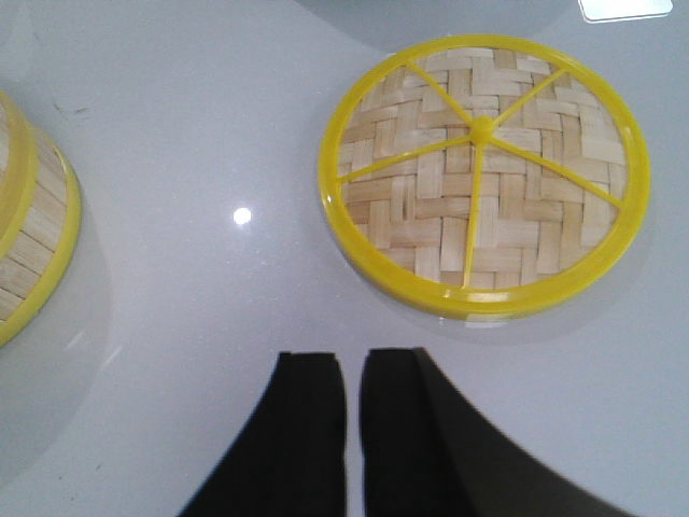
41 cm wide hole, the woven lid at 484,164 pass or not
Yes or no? yes
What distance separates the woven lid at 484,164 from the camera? 34.1 cm
